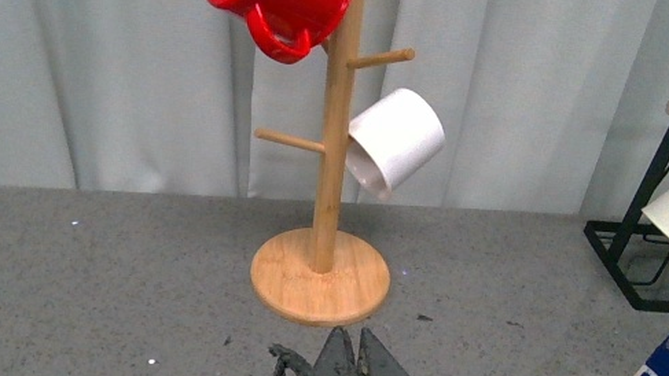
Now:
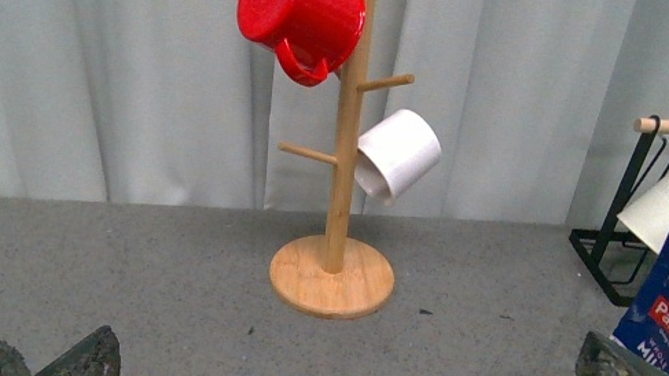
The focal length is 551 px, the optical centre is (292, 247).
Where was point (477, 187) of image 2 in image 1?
[483, 173]
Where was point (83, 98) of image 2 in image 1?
[42, 74]
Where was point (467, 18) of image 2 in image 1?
out of view
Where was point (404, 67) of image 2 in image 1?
[403, 43]
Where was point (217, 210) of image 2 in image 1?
[197, 199]
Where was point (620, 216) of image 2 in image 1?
[645, 210]
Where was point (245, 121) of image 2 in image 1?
[225, 100]
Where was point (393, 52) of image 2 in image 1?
[392, 22]
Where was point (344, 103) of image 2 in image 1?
[332, 82]
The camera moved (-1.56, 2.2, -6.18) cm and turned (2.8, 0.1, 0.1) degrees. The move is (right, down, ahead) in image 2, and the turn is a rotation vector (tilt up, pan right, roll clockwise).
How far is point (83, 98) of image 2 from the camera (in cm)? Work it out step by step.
In image 1: (42, 74)
Lens distortion: small
Corrected for the turn = (42, 74) rotated by (-2.8, -0.1, -0.1) degrees = (44, 103)
Disparity in x = 44 - 83 = -39 px
Pixels from centre = 44 - 292 = -248 px
Depth = (focal length * move right - pixels from centre * move ahead) / disparity = (551 * (-1.56) - (-248) * (-6.18)) / (-39) = (-859.56 - 1532.64) / (-39) = -2392.2 / (-39) = 61.3 cm
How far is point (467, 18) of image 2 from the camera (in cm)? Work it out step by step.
In image 1: out of view, so can't triangulate
Depth by eye ≈ 56.2 cm
